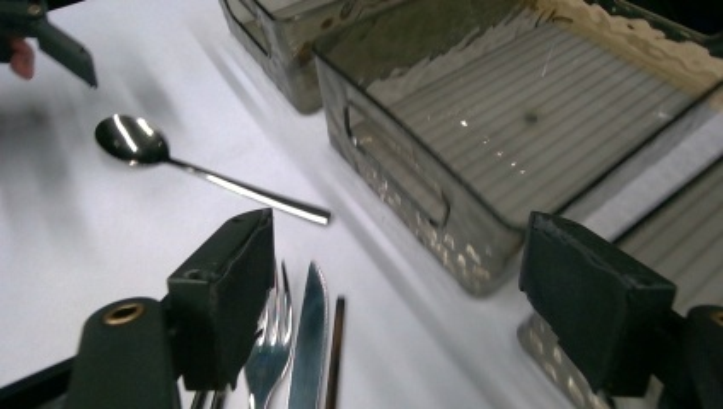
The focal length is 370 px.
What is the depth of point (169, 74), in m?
0.323
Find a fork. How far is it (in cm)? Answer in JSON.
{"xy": [266, 363], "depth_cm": 18.2}
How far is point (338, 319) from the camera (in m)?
0.195
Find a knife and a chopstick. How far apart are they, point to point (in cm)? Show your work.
Knife: pixel (309, 350), depth ≈ 18.5 cm
Chopstick: pixel (333, 382), depth ≈ 17.8 cm
Difference in the image plane ≈ 1.8 cm
Depth difference = 18.5 - 17.8 = 0.7 cm
Distance = √(difference in the image plane² + depth difference²) = √(1.8² + 0.7²) = 1.9 cm
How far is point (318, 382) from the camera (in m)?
0.177
